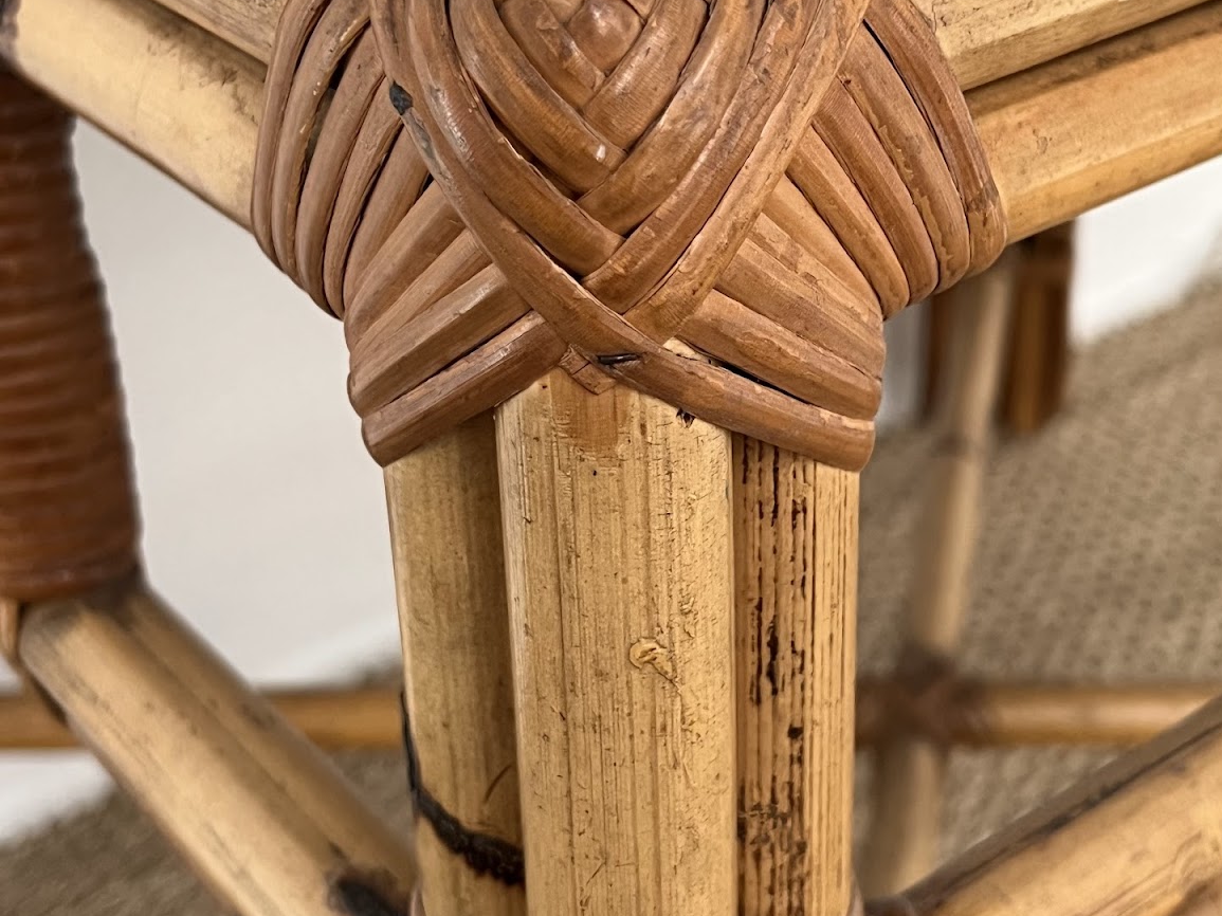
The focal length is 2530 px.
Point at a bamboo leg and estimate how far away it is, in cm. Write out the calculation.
Position in the image: (943, 576)
Edge pixels: (889, 891), (1002, 262)
Size in the image = √((1002 − 889)² + (891 − 262)²) = 639 px
True size ≈ 27.3 cm
Depth = focal length × true size ÷ size in the image = 2530 × 27.3 ÷ 639 = 108.1 cm
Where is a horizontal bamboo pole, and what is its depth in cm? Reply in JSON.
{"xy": [1029, 713], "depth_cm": 101.2}
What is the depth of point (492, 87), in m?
0.58
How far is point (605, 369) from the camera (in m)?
0.60
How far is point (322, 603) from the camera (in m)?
1.23
